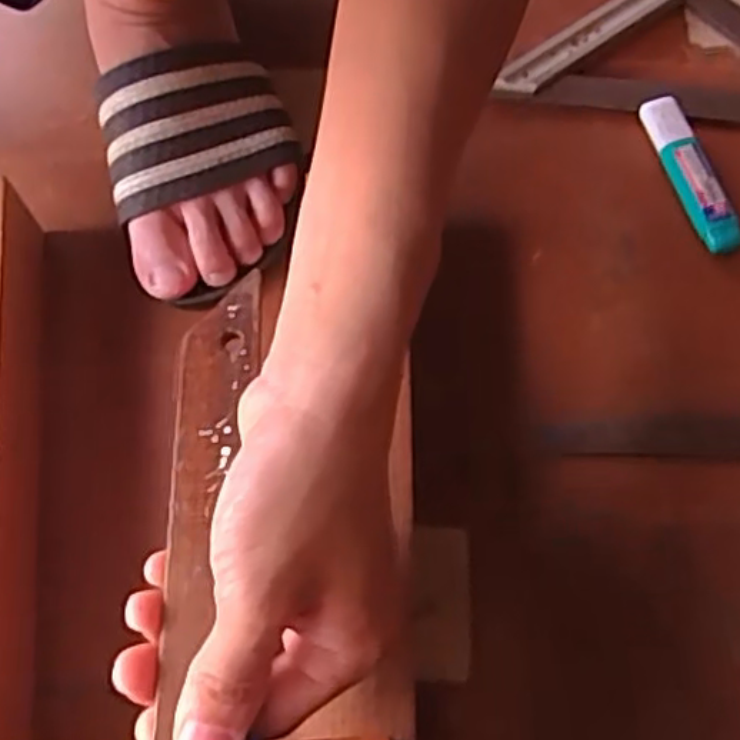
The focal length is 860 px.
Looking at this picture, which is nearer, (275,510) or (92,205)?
(275,510)

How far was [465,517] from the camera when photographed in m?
0.432

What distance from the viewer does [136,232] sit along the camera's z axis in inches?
18.63

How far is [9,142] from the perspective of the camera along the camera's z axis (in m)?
0.547

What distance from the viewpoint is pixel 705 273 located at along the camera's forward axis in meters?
0.478

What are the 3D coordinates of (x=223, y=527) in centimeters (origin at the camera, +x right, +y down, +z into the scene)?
(-4.4, 4.7, 27.0)

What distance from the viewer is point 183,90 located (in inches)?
18.40

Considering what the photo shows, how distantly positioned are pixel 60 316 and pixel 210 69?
16.2 cm

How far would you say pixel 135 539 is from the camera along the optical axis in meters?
0.440

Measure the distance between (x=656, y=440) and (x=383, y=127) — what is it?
230mm

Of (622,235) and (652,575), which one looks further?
(622,235)

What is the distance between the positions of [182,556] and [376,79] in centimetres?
18.5

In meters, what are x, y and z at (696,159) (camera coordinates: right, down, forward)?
(0.190, -0.123, 0.481)

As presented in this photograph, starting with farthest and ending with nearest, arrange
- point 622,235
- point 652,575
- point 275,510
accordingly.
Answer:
point 622,235
point 652,575
point 275,510

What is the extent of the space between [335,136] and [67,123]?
0.292m

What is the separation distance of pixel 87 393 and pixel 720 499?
1.063 feet

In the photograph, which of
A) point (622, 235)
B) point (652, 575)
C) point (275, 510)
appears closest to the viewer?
point (275, 510)

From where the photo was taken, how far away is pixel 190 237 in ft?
1.534

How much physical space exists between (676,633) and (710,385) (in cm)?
12.9

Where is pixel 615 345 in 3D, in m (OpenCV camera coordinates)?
(0.134, -0.015, 0.459)

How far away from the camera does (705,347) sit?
1.506ft

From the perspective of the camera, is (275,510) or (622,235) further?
(622,235)

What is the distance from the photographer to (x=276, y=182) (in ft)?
1.590
